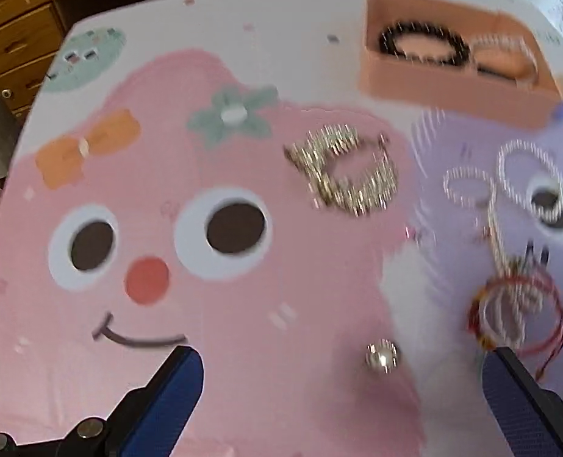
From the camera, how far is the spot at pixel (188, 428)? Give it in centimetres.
19.9 cm
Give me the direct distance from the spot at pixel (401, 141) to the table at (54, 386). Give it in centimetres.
31.8 cm
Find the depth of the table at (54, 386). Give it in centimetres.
21.2 cm
